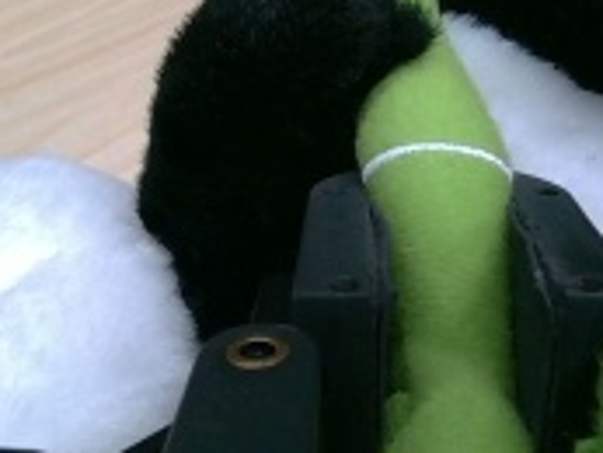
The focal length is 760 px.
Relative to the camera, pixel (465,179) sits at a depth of 3.8 in.
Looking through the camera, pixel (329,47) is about 4.5 in away.
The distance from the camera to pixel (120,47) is 13.0 in.
